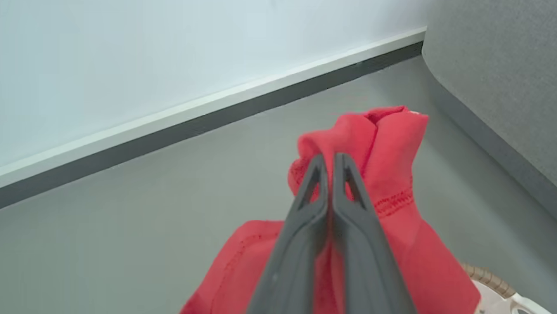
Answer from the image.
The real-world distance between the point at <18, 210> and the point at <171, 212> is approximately 8.9 inches.
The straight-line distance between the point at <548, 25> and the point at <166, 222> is 21.1 inches.
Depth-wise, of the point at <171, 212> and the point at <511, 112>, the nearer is the point at <511, 112>.
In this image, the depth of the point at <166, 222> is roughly 18.4 inches.
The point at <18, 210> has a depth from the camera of 19.5 inches.
